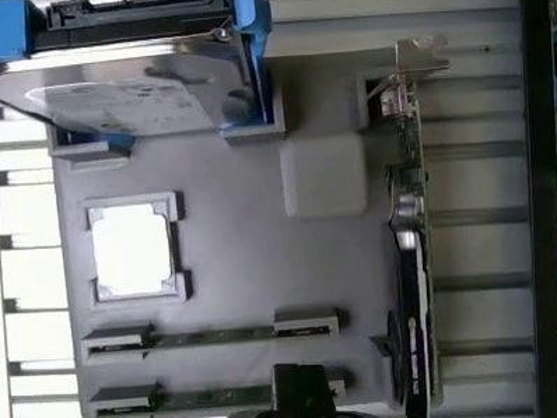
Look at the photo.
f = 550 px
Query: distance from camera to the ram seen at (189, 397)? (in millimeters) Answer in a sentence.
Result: By my estimate, the ram seen at (189, 397) is 316 millimeters from the camera.
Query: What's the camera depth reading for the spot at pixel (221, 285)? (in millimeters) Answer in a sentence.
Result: The distance from the camera to the spot at pixel (221, 285) is 321 millimeters.
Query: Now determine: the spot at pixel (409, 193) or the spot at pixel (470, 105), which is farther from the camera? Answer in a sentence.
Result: Measured from the camera, the farther of the spot at pixel (409, 193) and the spot at pixel (470, 105) is the spot at pixel (470, 105).
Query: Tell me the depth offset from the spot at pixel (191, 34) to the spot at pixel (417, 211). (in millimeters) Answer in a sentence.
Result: The offset in depth of the spot at pixel (417, 211) relative to the spot at pixel (191, 34) is 76 millimeters.
